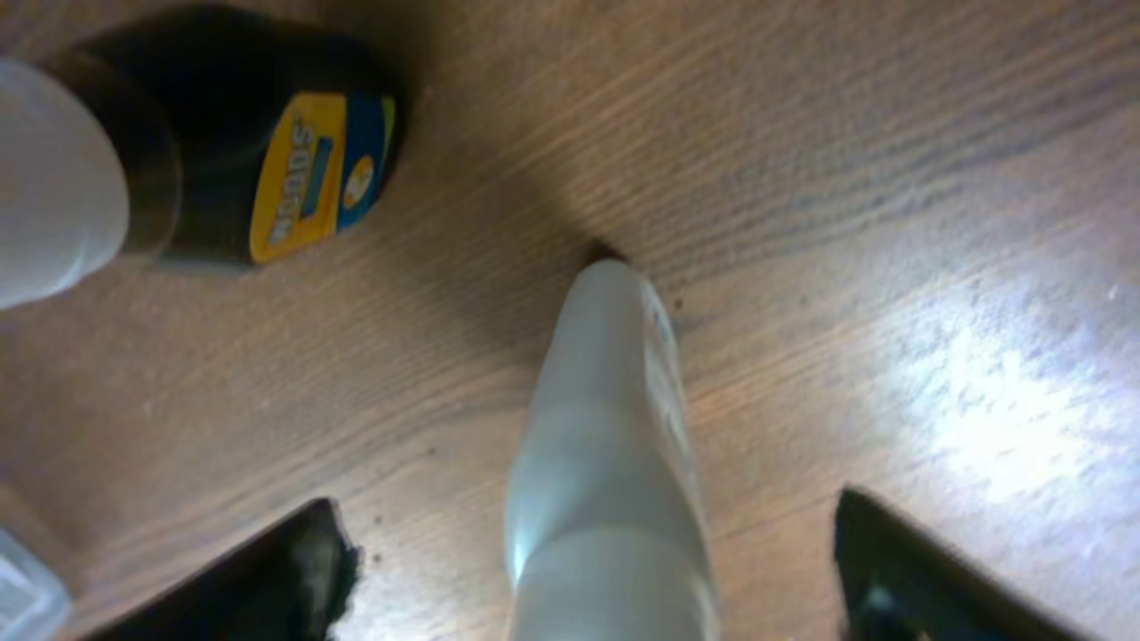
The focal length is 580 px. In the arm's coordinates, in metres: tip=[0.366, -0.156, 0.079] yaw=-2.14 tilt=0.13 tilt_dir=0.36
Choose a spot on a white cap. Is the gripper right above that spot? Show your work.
White cap: at (65, 210)
Going straight down, the gripper lands at: (597, 335)
Error right in the picture ≈ -0.059 m
Error up in the picture ≈ 0.053 m
Picture right, in the arm's axes = (cos(yaw), sin(yaw)) = (cos(-2.14), sin(-2.14)) = (-0.539, -0.842)
Picture up, in the arm's axes = (-sin(yaw), cos(yaw)) = (0.842, -0.539)
Move = error right × picture right + error up × picture up = -0.059 × (-0.539, -0.842) + 0.053 × (0.842, -0.539) = (0.076, 0.021) m
New position = tip + move = (0.366, -0.156) + (0.076, 0.021) = (0.442, -0.135) m
Distance to move = √(0.076² + 0.021²) = 0.079 m
Lined up (within 0.02 m)? 0.079 ≥ 0.02, so no
